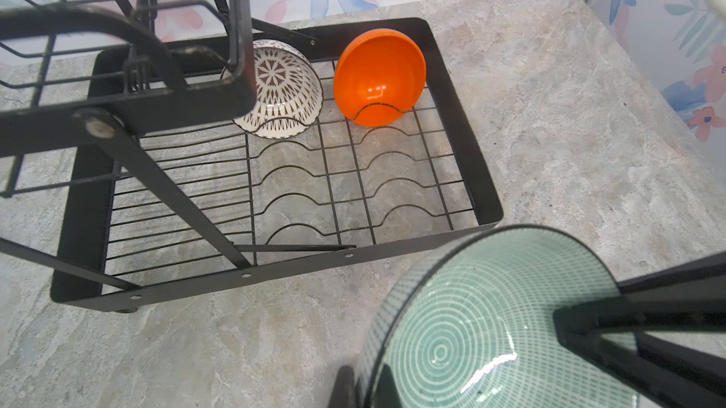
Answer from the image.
If I poke the grey-green patterned bowl near (507, 403) on its left side, will it slide toward the centre of the photo?
=> No
If you cut the photo in half but wanted to keep the part of the grey-green patterned bowl near (507, 403), which half would you keep, left or right?
=> Right
